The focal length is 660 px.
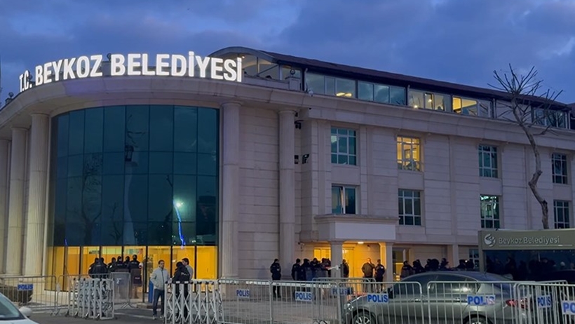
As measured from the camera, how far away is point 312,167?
3280 centimetres

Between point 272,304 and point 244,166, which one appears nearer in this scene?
point 272,304

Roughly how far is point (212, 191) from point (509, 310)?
19.8 metres

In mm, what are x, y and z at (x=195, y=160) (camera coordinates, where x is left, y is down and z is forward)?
(4345, -51, 30754)

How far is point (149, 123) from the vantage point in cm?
3060

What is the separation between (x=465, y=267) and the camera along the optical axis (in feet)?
102

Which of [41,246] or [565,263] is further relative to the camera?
[41,246]

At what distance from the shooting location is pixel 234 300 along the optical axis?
56.4ft

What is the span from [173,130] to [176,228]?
15.1ft

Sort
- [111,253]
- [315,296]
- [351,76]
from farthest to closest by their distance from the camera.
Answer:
[351,76] → [111,253] → [315,296]

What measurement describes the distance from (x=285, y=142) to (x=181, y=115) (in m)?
5.33

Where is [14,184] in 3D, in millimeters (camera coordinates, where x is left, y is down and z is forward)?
(15092, 1212, 35487)

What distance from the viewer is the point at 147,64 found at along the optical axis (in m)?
29.7

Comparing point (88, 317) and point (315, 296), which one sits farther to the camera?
point (88, 317)

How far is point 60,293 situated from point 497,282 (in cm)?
1650

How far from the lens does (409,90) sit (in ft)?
127

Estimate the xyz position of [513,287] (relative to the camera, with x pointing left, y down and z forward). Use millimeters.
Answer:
(-4086, 2283, 12138)

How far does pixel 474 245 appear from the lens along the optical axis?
3863 centimetres

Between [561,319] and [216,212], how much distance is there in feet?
67.9

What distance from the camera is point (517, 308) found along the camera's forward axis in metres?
11.9

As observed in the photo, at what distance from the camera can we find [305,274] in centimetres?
2908

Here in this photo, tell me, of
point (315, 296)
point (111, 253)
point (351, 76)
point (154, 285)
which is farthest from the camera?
point (351, 76)

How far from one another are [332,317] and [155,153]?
17.4 metres
